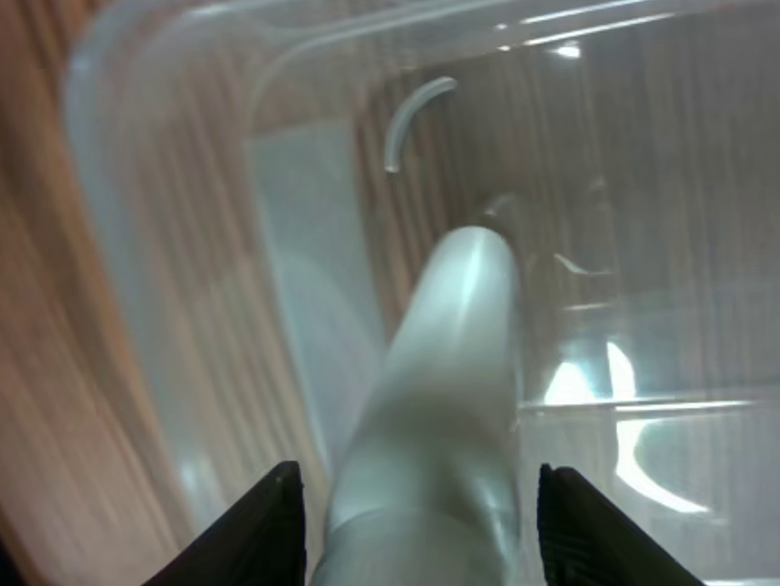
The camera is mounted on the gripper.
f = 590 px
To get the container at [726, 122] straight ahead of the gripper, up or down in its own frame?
up
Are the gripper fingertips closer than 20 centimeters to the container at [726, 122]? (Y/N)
Y
